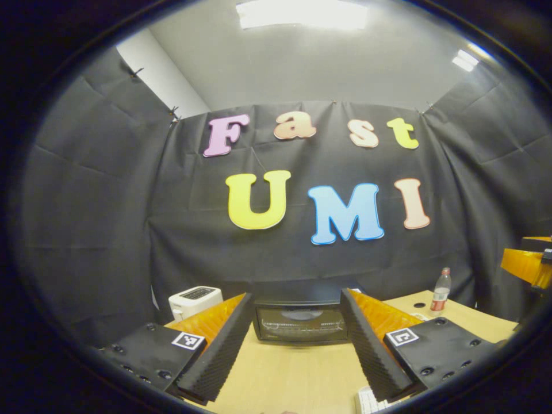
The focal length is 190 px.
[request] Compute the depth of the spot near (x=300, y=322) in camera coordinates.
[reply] 441mm.
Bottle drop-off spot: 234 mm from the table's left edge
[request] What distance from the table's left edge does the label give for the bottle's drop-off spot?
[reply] 234 mm
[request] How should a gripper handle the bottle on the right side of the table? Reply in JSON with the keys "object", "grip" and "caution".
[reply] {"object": "bottle", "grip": "close gently around the middle of the body", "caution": "avoid squeezing hard and keep it level while lifting"}
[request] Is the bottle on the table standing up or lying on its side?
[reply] Standing upright
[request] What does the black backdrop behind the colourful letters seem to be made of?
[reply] It seems to be made of fabric.
